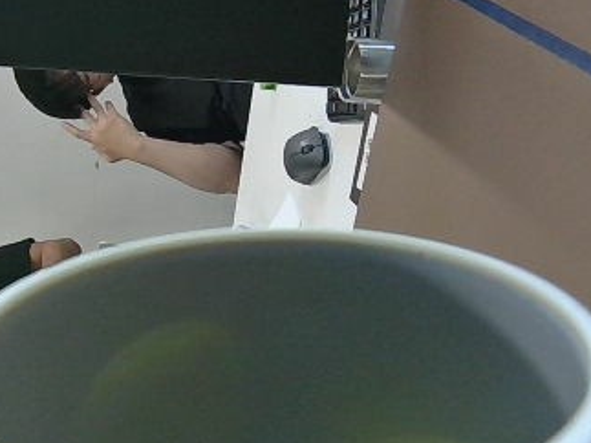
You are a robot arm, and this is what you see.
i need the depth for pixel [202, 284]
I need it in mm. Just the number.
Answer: 137
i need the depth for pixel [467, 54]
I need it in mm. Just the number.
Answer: 625
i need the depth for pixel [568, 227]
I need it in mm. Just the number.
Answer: 517
